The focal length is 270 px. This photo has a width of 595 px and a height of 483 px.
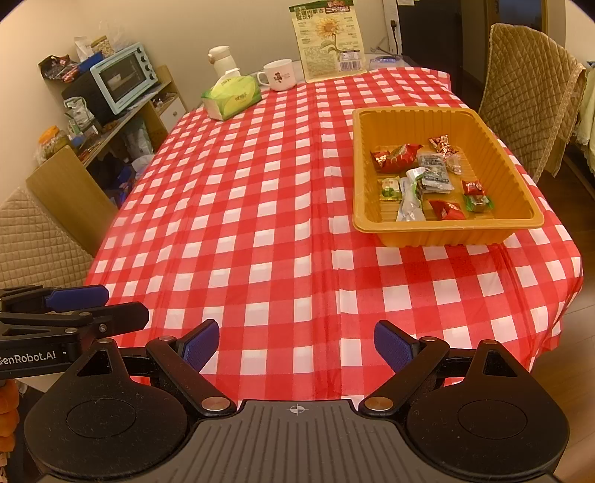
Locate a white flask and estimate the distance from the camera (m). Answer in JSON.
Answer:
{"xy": [219, 60], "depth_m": 0.657}

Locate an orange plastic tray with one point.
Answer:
(376,223)

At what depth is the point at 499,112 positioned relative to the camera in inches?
29.10

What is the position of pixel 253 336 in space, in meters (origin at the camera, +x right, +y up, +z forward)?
(-0.046, -0.086, 0.291)

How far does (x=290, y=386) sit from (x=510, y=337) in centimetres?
23.2

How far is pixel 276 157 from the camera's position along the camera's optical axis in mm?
485

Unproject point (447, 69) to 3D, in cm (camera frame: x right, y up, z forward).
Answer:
(67.1, 83.3, 89.3)

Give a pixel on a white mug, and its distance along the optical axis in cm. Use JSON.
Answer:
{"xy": [279, 75], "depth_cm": 66.7}

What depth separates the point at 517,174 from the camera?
0.823ft

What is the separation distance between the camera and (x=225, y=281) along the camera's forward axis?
34.4 cm

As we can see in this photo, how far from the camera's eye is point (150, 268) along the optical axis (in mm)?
392

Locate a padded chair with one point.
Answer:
[528, 93]

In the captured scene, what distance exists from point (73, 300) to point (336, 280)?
260mm

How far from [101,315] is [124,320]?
1.8 cm

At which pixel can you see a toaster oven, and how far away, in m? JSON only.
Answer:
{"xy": [121, 76], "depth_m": 0.989}

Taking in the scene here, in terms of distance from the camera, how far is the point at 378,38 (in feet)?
3.487

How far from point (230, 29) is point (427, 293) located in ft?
5.024

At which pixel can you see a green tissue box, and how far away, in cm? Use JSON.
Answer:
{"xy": [231, 97], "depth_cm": 63.0}

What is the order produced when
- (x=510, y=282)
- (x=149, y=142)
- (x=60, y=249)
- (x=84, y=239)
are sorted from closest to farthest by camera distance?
(x=510, y=282) < (x=60, y=249) < (x=84, y=239) < (x=149, y=142)

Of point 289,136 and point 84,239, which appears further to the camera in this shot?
point 84,239

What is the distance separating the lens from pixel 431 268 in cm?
28.7

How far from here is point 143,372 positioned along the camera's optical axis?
0.080 meters

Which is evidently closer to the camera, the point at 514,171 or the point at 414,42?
the point at 514,171
